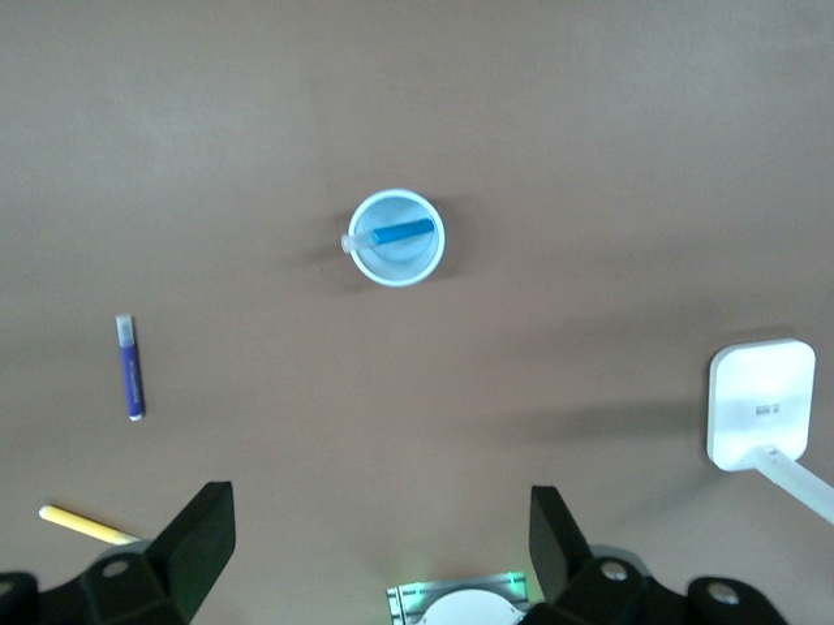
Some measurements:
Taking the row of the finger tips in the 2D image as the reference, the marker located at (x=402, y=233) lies above it.
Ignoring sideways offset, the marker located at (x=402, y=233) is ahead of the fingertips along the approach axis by 36.4 centimetres.
